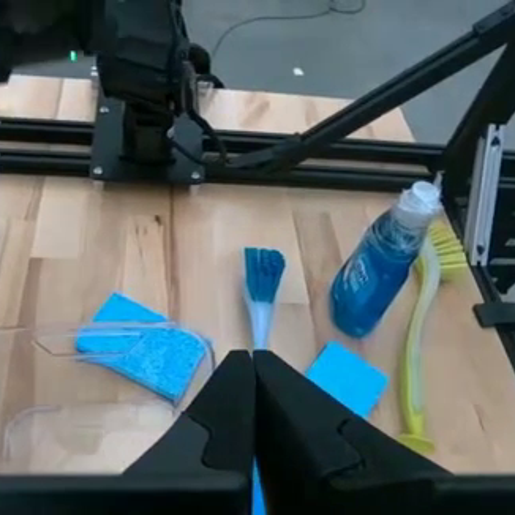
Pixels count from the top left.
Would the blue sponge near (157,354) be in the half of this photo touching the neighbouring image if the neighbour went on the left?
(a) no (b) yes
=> b
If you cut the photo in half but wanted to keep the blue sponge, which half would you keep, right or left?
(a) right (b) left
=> b
